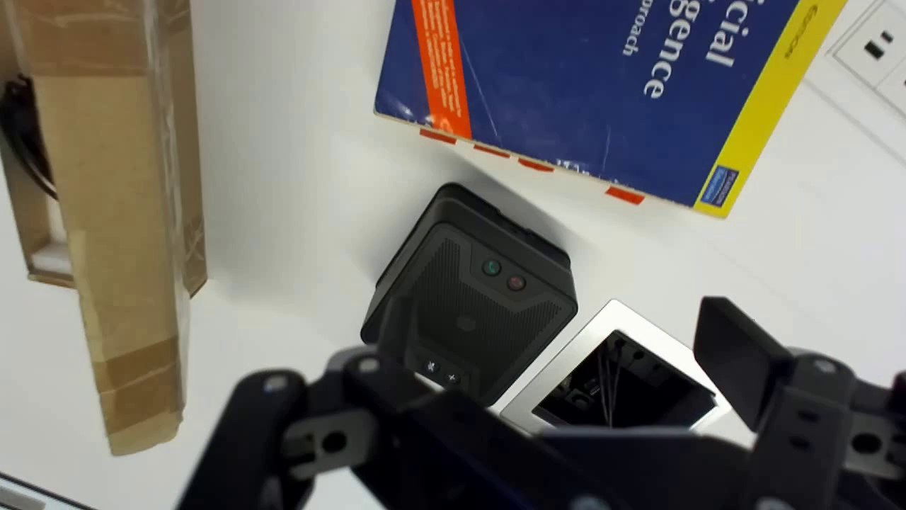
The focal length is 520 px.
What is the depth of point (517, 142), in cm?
33.1
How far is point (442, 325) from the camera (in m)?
0.363
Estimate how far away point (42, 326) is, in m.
0.481
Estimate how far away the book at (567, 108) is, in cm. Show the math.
Real span ≈ 24.7 cm
Opposite edges: (374, 108), (784, 108)
Span in the image = 784 - 374 = 410 px
Distance = focal length · real span / span in the image = 520 · 24.7 / 410 = 31.3 cm
